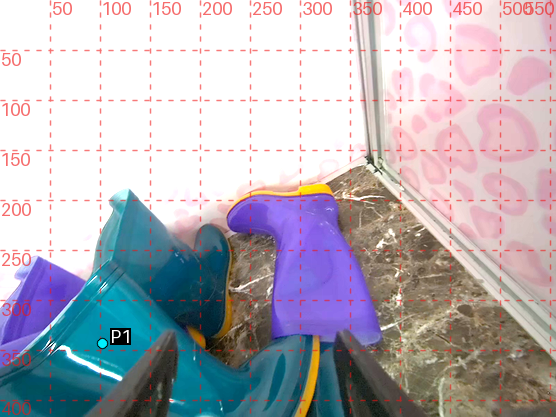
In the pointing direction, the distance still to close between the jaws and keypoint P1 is 0.089 meters.
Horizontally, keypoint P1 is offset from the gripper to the left.
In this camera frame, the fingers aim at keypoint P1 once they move down.
